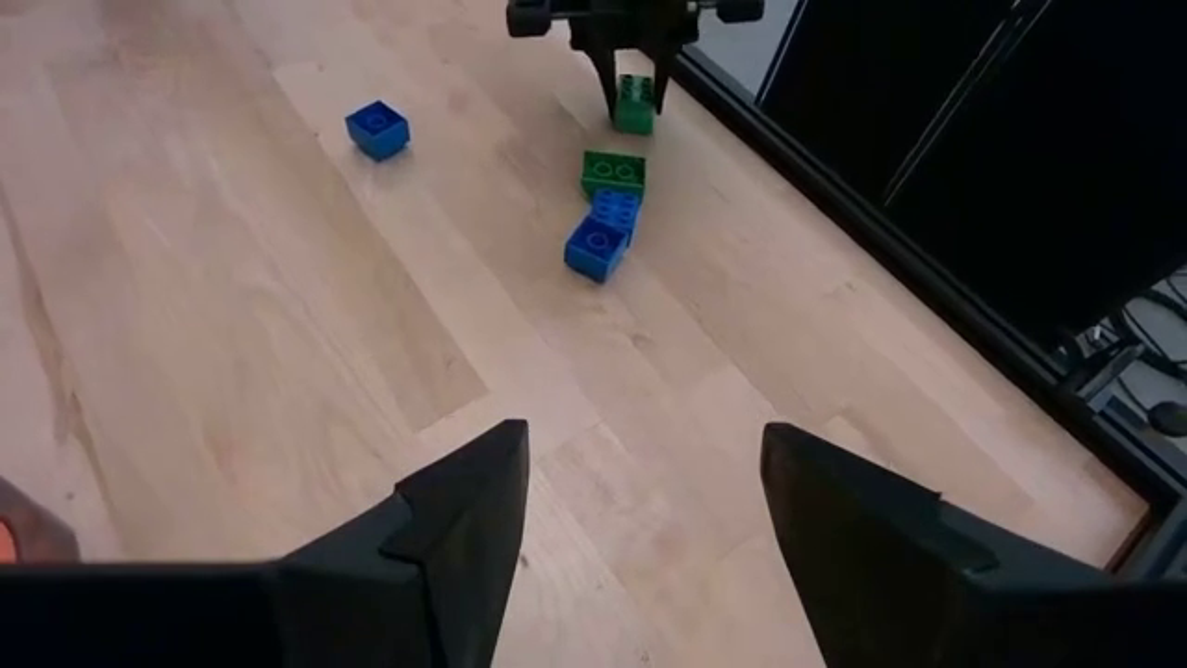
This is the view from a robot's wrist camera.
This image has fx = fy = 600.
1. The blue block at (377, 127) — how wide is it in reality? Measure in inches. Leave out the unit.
1.5
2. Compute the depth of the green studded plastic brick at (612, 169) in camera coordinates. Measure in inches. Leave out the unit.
17.5
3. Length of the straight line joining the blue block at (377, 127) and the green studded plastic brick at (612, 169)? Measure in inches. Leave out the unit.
6.8
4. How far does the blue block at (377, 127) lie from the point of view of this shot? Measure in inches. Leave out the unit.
16.9
